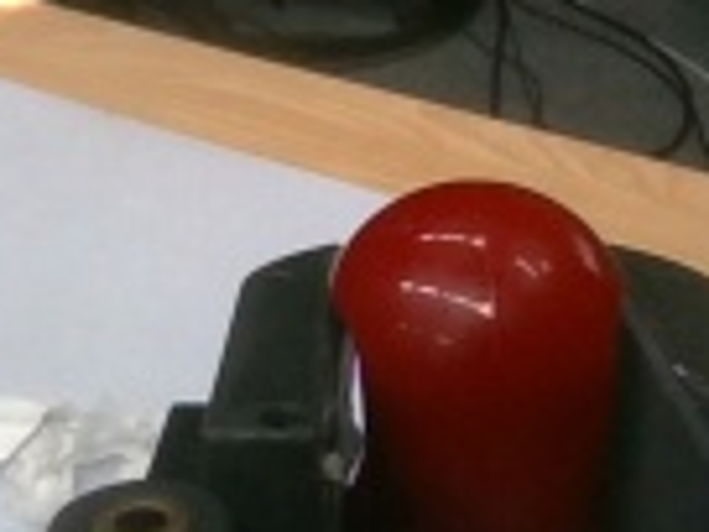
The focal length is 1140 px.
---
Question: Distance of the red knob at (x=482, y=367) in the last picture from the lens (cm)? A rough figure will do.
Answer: 9 centimetres

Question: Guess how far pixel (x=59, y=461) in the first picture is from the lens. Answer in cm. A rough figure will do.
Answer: 37 centimetres

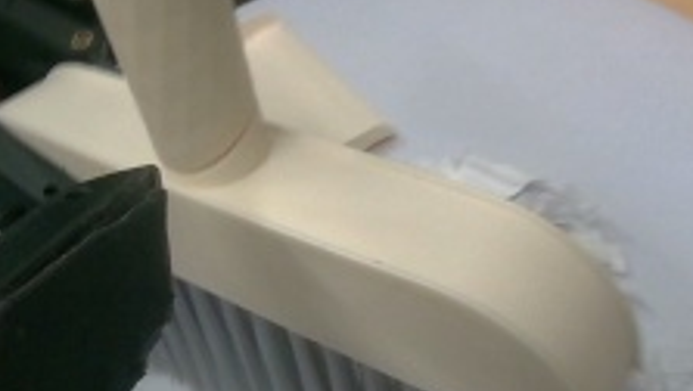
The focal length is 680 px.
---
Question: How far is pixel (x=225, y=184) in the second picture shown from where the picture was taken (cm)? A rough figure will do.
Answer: 16 centimetres

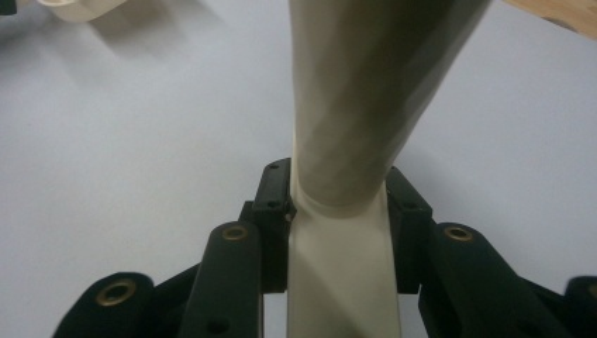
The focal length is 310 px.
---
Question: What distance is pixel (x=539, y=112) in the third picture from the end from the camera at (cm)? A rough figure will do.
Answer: 161 centimetres

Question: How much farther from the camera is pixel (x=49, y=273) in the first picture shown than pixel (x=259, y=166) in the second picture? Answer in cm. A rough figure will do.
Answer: 29 centimetres

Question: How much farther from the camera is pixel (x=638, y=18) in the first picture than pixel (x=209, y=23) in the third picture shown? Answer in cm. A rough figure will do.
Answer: 149 centimetres

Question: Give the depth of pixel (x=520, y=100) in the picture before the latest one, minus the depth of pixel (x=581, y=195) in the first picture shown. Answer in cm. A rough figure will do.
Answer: -11 centimetres

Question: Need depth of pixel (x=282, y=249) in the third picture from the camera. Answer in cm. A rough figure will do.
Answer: 8 centimetres

